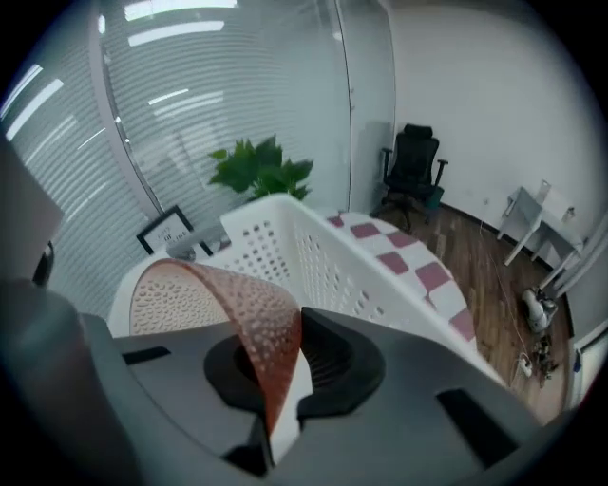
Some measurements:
Which is farther out, the surface at (394, 263) or the surface at (420, 170)?
Answer:
The surface at (420, 170).
Is the surface at (389, 219) less than 280cm away from where the picture was taken? Reply YES or NO.
Answer:
YES.
How far is the surface at (394, 263) to the surface at (321, 155)?
Answer:
~68.2cm.
I'm trying to figure out if the surface at (187, 135) or the surface at (275, 114) is closer to the camera. Which?
Answer:
The surface at (187, 135).
How far do you reckon the surface at (389, 219) is from the surface at (420, 170)?
Answer:
~76.1cm.
I'm wondering how far the surface at (275, 114) is from the surface at (172, 207).
Answer:
~51.1cm.
Please compare the surface at (172, 207) and the surface at (321, 155) and say which is nearer to the camera.
Answer:
The surface at (172, 207).
